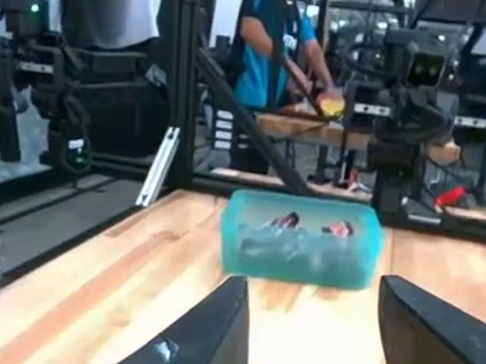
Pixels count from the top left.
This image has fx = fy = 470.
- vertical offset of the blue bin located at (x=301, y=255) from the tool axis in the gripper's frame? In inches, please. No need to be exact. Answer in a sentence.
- In the gripper's frame, the vertical correction needed to align with the blue bin located at (x=301, y=255) is 6 inches down.
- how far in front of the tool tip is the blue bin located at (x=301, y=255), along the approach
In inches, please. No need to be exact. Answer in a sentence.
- Along where the gripper points, the separation between its tips and the blue bin located at (x=301, y=255) is 15 inches.
